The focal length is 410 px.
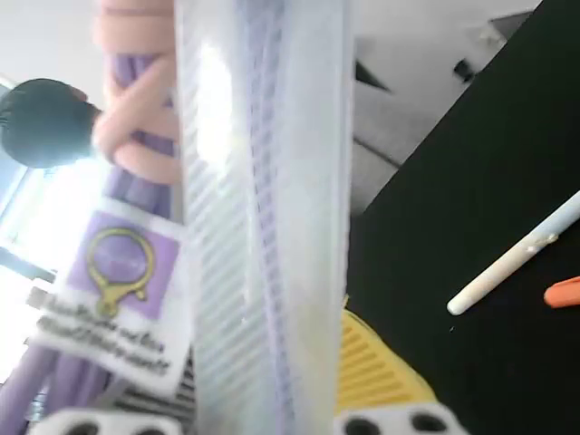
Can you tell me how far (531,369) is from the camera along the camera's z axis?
26.1 centimetres

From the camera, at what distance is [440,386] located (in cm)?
31.5

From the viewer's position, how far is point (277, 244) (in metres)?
0.113

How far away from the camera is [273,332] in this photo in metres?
0.117

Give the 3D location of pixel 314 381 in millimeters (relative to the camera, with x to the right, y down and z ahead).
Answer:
(10, 48, 119)

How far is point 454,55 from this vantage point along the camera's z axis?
1.617m

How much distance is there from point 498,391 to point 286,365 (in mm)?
221

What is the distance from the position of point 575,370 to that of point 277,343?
217mm

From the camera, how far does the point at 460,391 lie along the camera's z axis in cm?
29.7

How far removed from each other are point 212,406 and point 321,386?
0.033 metres

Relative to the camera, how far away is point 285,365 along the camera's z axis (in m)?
0.118

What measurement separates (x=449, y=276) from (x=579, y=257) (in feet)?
0.374

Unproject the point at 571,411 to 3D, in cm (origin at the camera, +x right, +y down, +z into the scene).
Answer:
(16.1, 11.0, 22.6)

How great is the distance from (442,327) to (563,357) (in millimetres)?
106

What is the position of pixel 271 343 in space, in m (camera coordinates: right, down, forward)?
(-0.003, 0.037, 0.117)

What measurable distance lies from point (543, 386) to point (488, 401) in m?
0.039

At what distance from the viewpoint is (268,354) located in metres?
0.118

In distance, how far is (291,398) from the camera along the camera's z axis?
0.118 m
